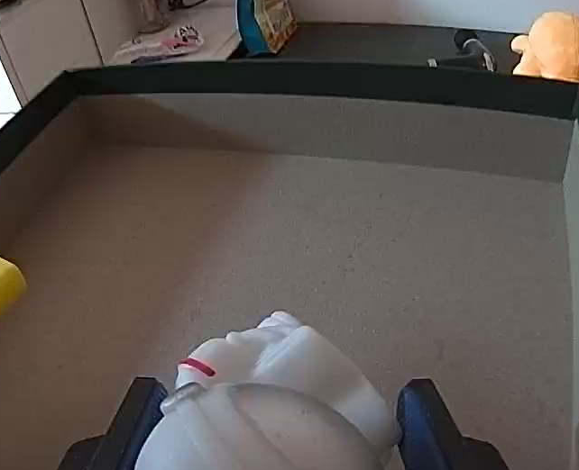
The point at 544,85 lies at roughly 0.219 m from the camera.
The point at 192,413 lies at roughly 0.083 m from the camera.
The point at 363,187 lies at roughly 0.262 m from the camera.
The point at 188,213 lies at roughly 0.265 m from the camera.
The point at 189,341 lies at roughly 0.209 m from the camera.
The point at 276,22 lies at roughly 1.122 m from the camera.
